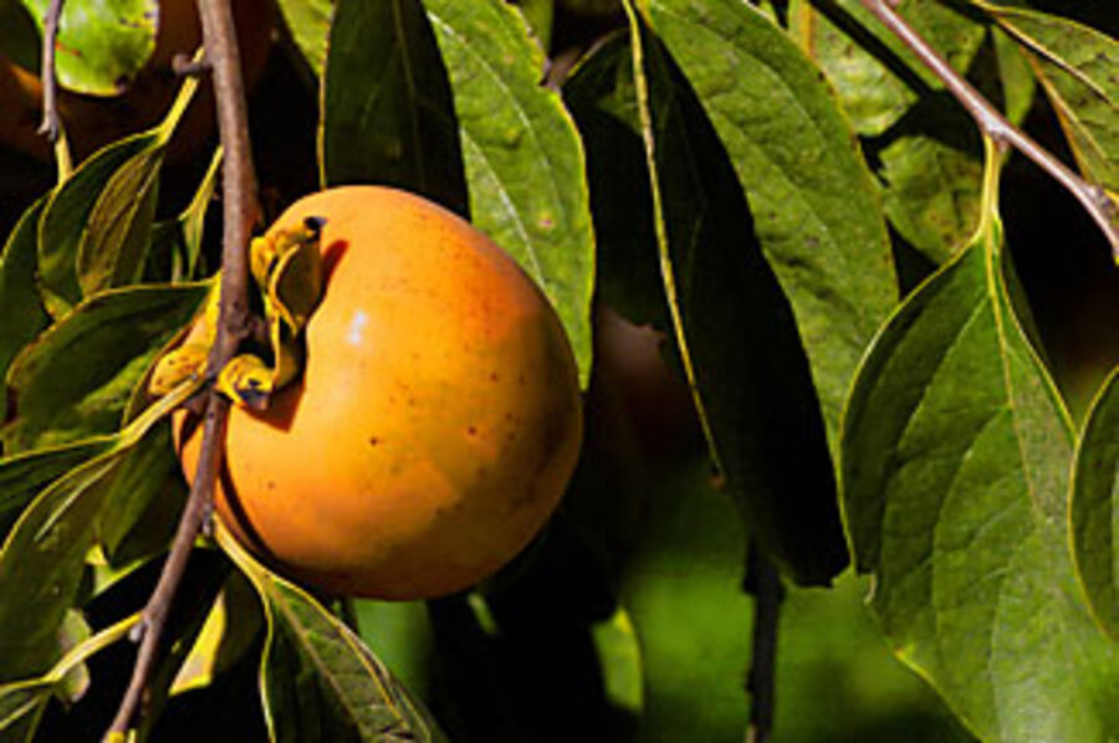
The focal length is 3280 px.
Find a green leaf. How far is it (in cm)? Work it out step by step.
Position in the image: (736, 329)
Edge pixels: (637, 21), (816, 583)
Size in the image = √((816 - 637)² + (583 - 21)²) = 590 px
Real size ≈ 10.9 cm
Depth = focal length · real size / size in the image = 3280 · 10.9 / 590 = 60.6 cm
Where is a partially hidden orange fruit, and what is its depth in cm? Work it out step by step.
Position in the image: (404, 410)
Edge pixels: (352, 593), (460, 220)
Size in the image = √((460 - 352)² + (593 - 220)²) = 388 px
Real size ≈ 6.6 cm
Depth = focal length · real size / size in the image = 3280 · 6.6 / 388 = 55.8 cm
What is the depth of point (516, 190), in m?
0.61
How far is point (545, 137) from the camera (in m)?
0.61
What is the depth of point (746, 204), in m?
0.61
